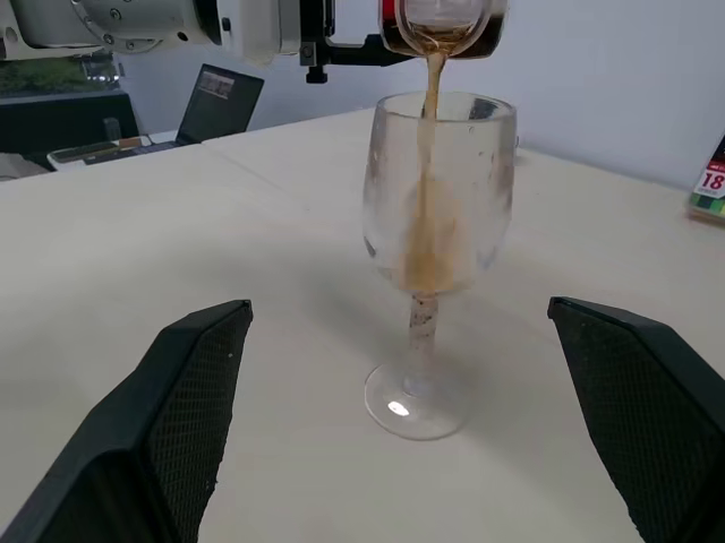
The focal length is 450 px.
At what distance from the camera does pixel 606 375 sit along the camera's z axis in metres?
0.08

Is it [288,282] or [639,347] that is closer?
[639,347]

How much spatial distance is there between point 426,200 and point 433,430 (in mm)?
140

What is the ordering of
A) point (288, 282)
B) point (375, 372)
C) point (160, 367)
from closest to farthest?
point (160, 367), point (375, 372), point (288, 282)

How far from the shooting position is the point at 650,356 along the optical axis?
0.07 m

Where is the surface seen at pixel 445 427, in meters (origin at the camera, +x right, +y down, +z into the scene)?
(0.052, 0.092, 0.263)

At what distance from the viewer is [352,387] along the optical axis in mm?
291

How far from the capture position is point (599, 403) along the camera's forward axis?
0.271 ft

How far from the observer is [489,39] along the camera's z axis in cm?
20.8

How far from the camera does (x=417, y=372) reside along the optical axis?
286 millimetres

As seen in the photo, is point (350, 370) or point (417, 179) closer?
point (417, 179)

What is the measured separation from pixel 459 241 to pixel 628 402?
141 mm

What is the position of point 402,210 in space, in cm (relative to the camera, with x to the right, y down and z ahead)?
(2.1, -2.8, 20.7)

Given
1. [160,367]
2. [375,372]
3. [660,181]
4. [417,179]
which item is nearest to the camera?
[160,367]

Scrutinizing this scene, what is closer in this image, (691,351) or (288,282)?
(691,351)

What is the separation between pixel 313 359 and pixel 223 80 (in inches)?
41.31

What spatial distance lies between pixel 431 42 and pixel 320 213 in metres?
0.32

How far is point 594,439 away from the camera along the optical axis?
84 mm

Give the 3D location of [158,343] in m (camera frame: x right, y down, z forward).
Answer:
(-0.033, 0.012, 0.074)

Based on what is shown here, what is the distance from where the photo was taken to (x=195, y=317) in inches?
3.36

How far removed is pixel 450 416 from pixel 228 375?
212 millimetres

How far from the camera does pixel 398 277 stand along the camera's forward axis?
228mm

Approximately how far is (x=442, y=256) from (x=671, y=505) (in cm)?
15.5
